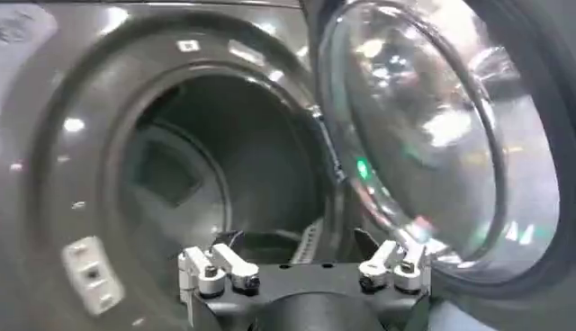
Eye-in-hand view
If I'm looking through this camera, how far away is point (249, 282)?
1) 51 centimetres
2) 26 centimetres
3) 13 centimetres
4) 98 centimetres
3
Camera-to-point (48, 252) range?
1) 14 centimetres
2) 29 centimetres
2
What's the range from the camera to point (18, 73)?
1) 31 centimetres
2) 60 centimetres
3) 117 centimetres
1
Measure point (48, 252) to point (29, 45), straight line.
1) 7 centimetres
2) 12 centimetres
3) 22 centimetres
3
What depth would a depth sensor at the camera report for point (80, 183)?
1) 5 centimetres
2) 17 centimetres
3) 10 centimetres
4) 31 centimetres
4
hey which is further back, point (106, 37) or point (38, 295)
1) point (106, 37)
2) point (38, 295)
1
